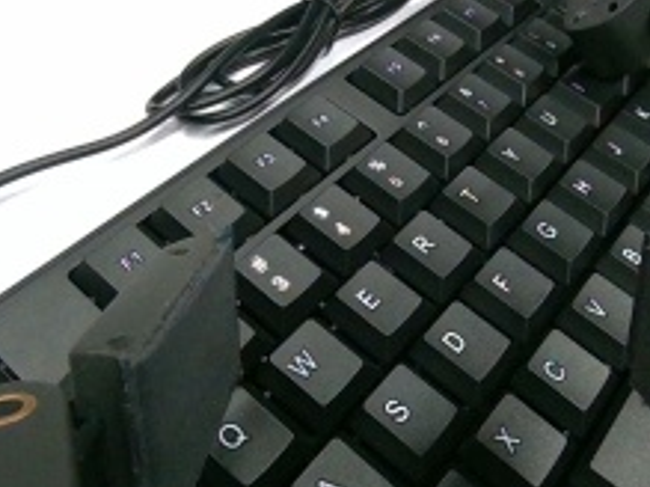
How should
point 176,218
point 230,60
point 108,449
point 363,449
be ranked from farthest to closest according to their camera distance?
point 230,60
point 176,218
point 363,449
point 108,449

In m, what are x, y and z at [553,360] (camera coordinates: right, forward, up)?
(0.046, 0.128, -0.024)

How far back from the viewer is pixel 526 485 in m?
0.113

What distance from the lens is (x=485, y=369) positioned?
0.125m

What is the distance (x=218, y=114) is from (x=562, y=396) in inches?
4.48

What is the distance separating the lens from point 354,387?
0.122 meters

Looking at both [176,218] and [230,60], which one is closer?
[176,218]

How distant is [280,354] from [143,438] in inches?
2.19

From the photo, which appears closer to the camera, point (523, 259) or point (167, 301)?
point (167, 301)

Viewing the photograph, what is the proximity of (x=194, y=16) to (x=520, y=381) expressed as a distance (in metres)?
0.157

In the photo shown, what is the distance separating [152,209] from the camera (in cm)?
14.4

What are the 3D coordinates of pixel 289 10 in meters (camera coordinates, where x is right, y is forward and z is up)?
(-0.011, 0.201, 0.073)

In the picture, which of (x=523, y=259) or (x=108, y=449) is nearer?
(x=108, y=449)

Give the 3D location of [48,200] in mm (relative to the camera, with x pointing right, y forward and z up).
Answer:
(-68, 166, 11)

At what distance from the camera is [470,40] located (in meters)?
0.186

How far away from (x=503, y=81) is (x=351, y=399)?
102 mm

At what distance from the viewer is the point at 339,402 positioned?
12.0 centimetres

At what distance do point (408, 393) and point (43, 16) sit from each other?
167mm

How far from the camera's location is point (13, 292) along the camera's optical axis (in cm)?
13.0

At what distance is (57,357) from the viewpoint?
12.3cm

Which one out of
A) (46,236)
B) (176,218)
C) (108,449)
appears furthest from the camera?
(46,236)

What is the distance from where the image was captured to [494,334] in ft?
0.425

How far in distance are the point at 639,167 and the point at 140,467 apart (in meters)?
0.142
